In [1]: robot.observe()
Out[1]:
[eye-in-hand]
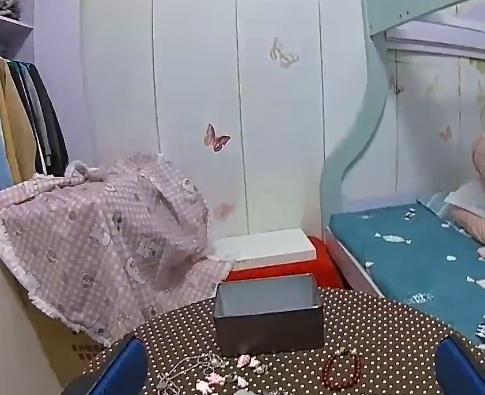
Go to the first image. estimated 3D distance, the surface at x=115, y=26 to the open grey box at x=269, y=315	5.2 feet
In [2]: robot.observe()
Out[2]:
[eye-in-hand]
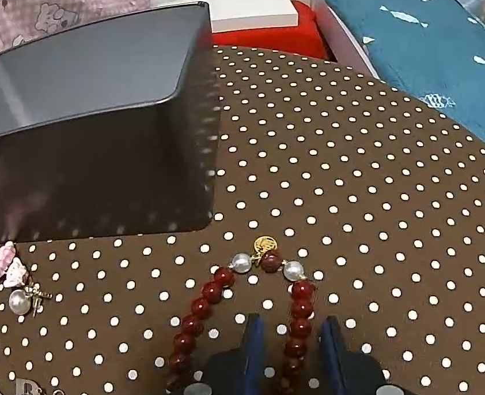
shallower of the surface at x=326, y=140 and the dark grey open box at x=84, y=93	The dark grey open box at x=84, y=93
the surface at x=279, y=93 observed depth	0.7 feet
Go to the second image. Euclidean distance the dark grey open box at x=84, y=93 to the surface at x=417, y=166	0.5 feet
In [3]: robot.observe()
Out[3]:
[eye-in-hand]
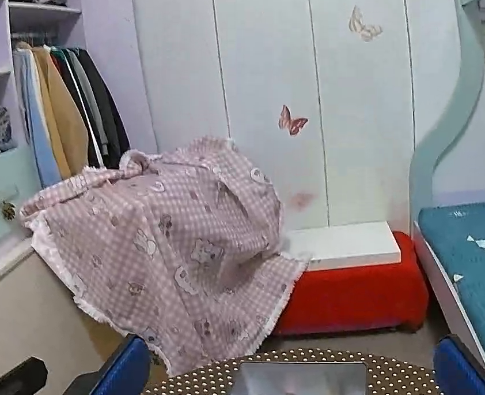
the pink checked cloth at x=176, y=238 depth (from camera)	3.1 feet
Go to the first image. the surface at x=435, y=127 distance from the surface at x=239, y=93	3.4 feet
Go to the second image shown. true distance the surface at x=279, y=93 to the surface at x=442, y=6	4.1 feet
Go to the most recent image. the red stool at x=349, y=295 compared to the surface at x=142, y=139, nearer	The red stool at x=349, y=295
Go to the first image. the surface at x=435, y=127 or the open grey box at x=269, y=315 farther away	The surface at x=435, y=127
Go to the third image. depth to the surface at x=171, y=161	4.2 feet
